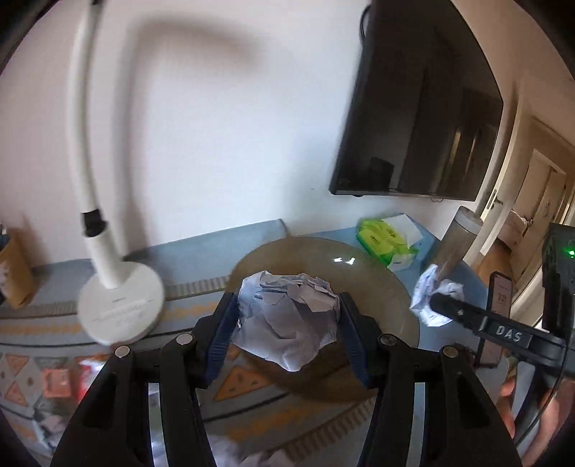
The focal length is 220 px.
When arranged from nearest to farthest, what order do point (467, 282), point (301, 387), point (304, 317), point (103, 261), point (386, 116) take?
point (304, 317)
point (301, 387)
point (103, 261)
point (386, 116)
point (467, 282)

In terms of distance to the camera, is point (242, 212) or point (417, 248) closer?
point (242, 212)

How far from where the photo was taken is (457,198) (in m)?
0.592

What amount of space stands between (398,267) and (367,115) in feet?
1.116

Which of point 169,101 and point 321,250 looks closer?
point 169,101

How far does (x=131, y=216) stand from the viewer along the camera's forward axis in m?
0.287

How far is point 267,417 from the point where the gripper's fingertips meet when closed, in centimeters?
17.9

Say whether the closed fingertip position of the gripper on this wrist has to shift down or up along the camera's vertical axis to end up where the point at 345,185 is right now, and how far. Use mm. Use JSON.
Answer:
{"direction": "up", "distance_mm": 123}

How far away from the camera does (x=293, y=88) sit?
287 mm

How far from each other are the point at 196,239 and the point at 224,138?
0.183 meters

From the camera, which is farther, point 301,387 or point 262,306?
point 301,387

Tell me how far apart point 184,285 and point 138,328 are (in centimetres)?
10.9

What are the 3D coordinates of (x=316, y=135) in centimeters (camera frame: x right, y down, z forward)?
(5.7, -18.5, 35.9)

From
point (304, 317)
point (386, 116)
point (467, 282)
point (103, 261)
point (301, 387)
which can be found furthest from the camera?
point (467, 282)

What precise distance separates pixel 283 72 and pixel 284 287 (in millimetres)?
317

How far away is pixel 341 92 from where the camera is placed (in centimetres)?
32.2

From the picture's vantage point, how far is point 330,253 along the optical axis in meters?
0.357

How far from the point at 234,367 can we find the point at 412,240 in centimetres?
44.1

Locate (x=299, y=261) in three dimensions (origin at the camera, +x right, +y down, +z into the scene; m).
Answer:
(0.024, 0.034, 0.350)

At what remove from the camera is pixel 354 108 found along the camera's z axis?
27.2 centimetres

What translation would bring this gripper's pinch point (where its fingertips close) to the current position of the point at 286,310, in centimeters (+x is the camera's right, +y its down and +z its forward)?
(0.1, -0.2, -3.1)

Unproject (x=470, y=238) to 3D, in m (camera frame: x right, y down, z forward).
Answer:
(0.376, -0.003, 0.332)

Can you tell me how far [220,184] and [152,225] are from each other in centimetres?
13.2

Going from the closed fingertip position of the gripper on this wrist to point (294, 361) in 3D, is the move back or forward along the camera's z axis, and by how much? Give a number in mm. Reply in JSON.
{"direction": "back", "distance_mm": 38}

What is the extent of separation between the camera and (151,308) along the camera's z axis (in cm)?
25.7

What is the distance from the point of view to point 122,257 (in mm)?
309

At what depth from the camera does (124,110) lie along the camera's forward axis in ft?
0.638
